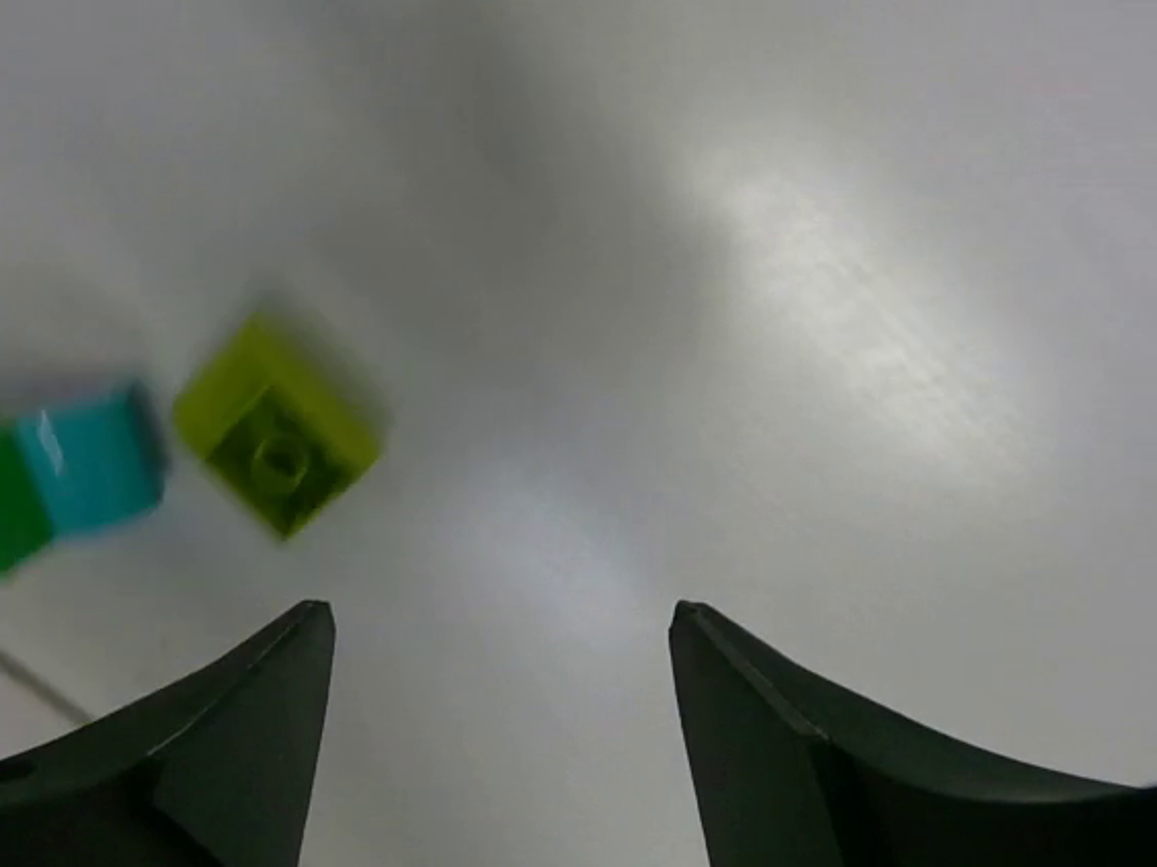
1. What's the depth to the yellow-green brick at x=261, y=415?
7.9 in
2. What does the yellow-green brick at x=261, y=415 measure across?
1.8 in
